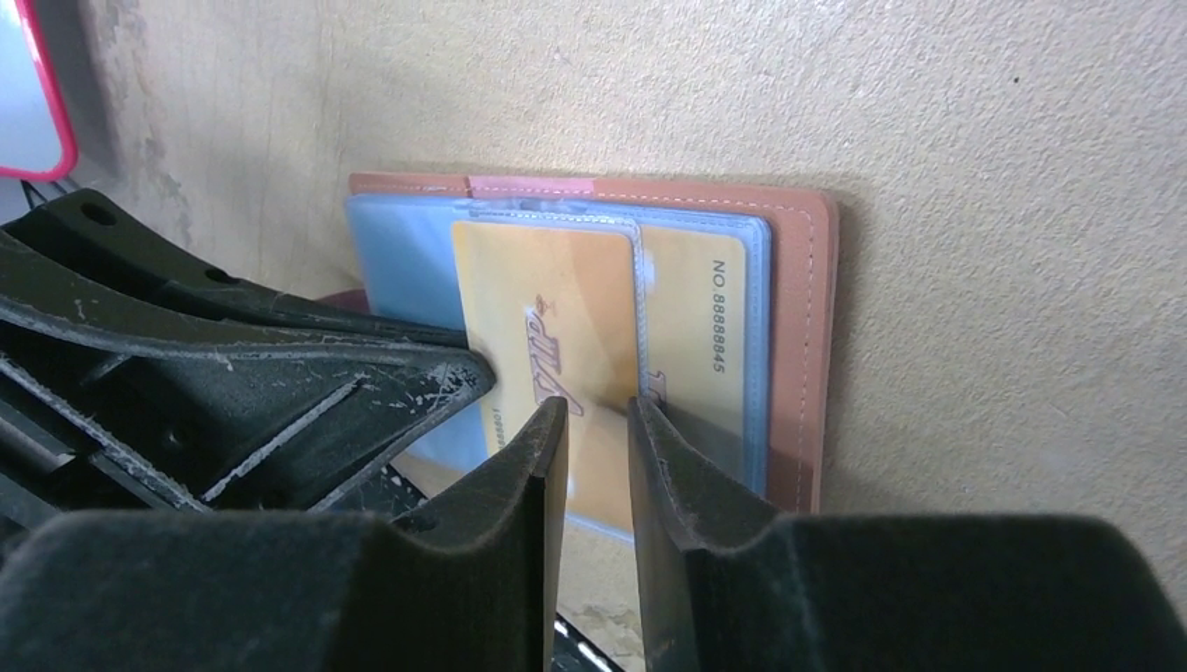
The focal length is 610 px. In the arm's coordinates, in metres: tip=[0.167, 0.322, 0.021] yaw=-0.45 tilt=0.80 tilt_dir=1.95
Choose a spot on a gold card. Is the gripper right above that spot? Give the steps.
Gold card: at (694, 265)
Spot straight below the gripper: (612, 399)
Gap right in the image ≈ 0.022 m
Gap up in the image ≈ 0.038 m
Image right, in the arm's axes = (cos(yaw), sin(yaw)) = (cos(-0.45), sin(-0.45)) = (0.900, -0.435)
Image up, in the arm's axes = (-sin(yaw), cos(yaw)) = (0.435, 0.900)
Move = gap right · image right + gap up · image up = 0.022 · (0.900, -0.435) + 0.038 · (0.435, 0.900) = (0.036, 0.025) m
New position = tip + move = (0.167, 0.322) + (0.036, 0.025) = (0.203, 0.347) m
Length of the move = √(0.036² + 0.025²) = 0.044 m
Lined up (within 0.02 m)? 0.044 ≥ 0.02, so no
